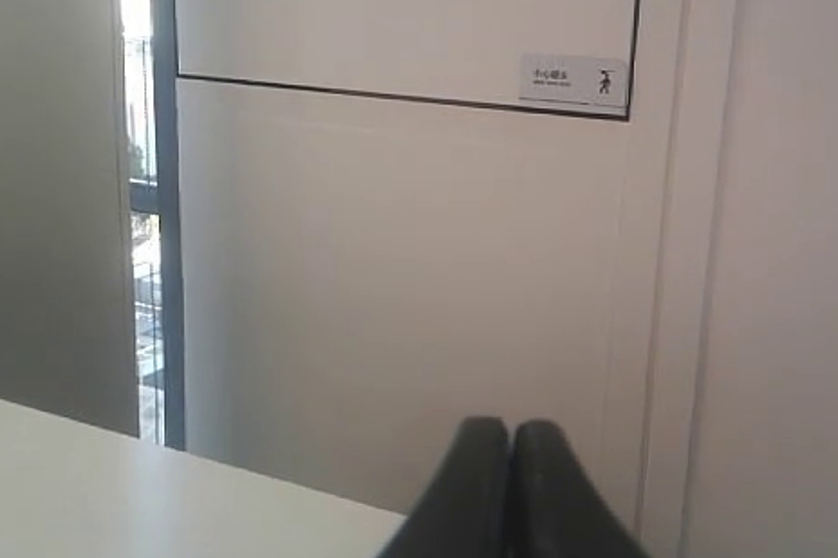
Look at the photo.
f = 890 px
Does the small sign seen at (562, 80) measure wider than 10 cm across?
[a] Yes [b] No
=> [b] No
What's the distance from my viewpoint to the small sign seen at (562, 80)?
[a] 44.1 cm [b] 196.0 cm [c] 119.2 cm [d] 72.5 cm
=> [c] 119.2 cm
